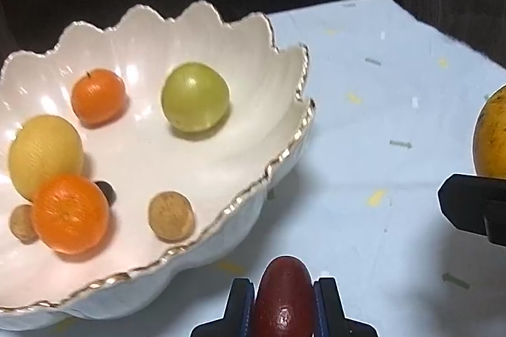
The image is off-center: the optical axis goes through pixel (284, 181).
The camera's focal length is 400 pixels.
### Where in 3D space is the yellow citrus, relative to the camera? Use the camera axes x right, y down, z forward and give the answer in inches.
[-5.7, -0.9, 8.4]

